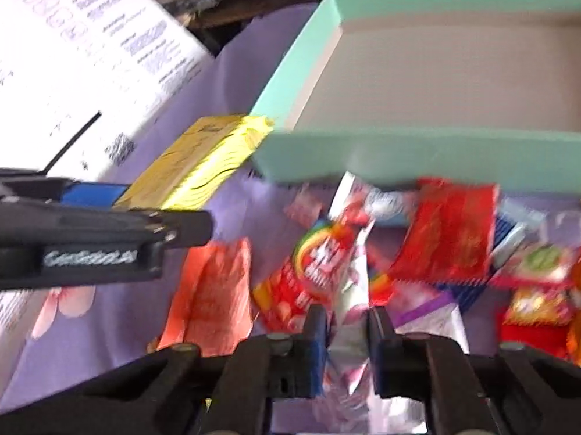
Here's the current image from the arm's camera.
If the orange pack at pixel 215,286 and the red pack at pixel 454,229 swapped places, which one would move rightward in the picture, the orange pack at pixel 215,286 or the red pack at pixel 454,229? the orange pack
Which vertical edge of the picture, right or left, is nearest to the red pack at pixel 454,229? right
